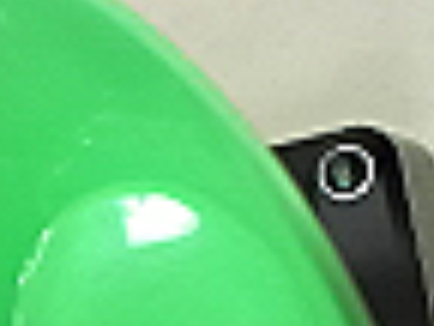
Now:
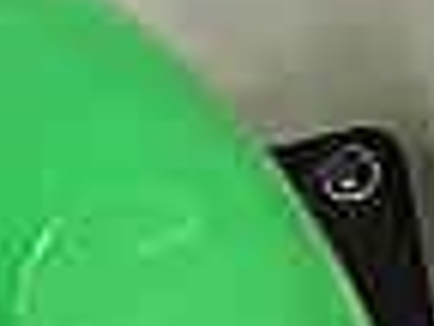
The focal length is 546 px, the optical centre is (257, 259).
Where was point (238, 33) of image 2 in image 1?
out of view
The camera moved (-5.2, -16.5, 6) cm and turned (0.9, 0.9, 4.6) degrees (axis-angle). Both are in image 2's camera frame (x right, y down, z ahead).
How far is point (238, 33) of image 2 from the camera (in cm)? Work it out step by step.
In image 1: out of view, so can't triangulate
Depth ~ 97.3 cm
